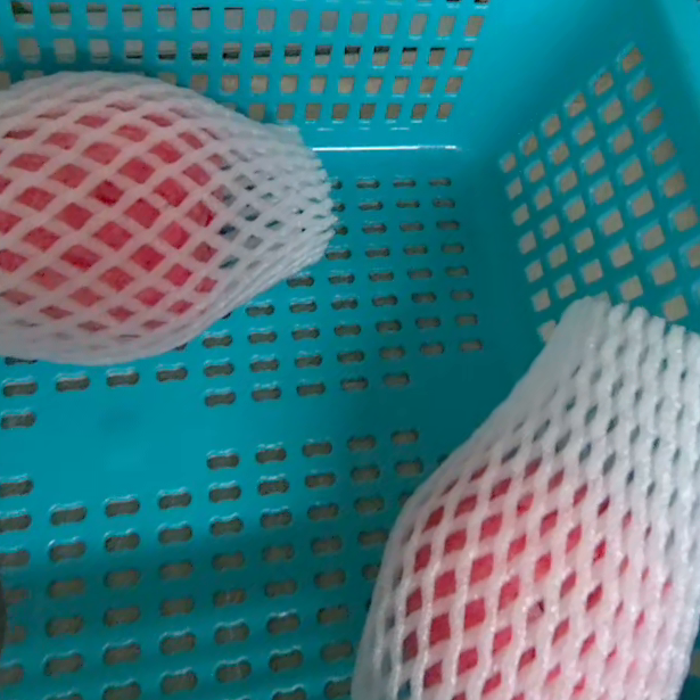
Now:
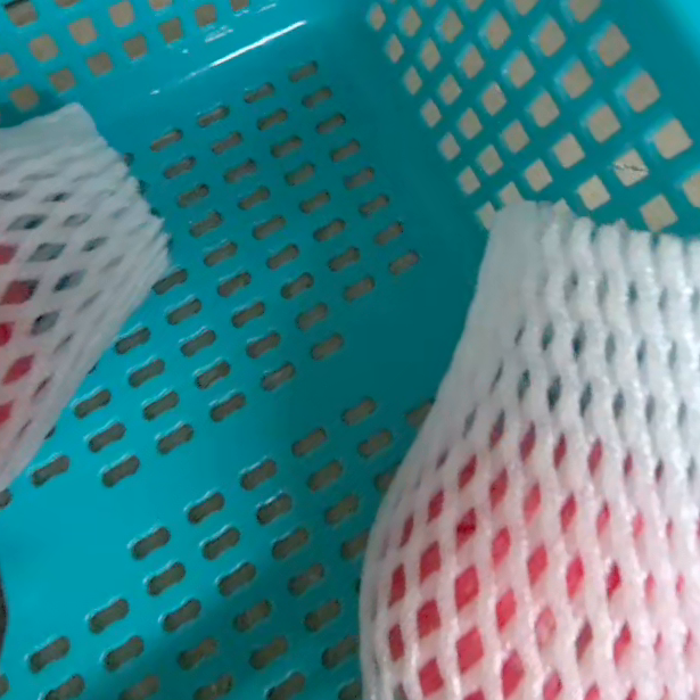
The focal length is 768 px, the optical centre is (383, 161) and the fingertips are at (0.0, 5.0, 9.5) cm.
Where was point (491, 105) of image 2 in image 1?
[580, 244]
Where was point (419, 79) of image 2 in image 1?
[527, 214]
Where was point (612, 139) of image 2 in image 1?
[667, 284]
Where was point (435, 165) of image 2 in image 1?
[517, 282]
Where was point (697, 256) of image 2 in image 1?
out of view
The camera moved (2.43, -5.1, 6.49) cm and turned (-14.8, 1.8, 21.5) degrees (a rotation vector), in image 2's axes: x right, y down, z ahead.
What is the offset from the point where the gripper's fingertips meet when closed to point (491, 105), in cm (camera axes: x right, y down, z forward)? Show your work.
In image 1: (580, 244)
Lens distortion: small, but non-square pixels can throw off triangulation
Depth ~ 20.4 cm
Right of the camera = (x - centre x) * depth / focal length = (491 - 383) * 20.4 / 768 = 2.9 cm
Down from the camera = (y - centre y) * depth / focal length = (105 - 161) * 20.4 / 768 = -1.5 cm
From the fingertips = (right, down, depth) - fingertips = (2.9, -1.5, 20.4) - (0.0, 5.0, 9.5) = (2.9, -6.5, 10.9) cm
Is that point where the fingertips would close? no
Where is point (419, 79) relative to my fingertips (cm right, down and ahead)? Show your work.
In image 1: (527, 214)
Lens distortion: small, but non-square pixels can throw off triangulation
Depth ~ 22.0 cm
Right of the camera ~ 1.0 cm
Down from the camera ~ -2.2 cm
From the fingertips = (right, down, depth) - fingertips = (1.0, -2.2, 22.0) - (0.0, 5.0, 9.5) = (1.0, -7.2, 12.5) cm
Is that point where the fingertips would close? no
